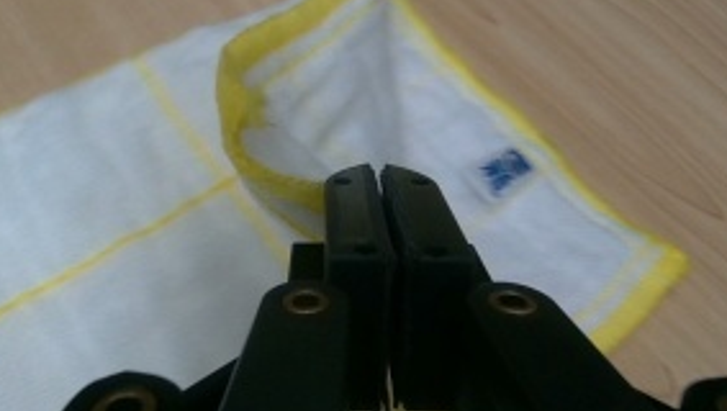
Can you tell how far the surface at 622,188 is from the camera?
18.3 cm
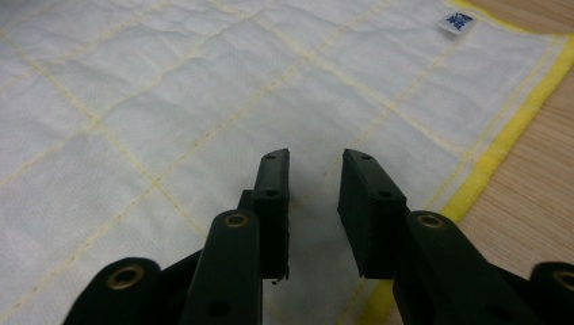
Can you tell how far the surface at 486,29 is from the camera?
15.9 cm
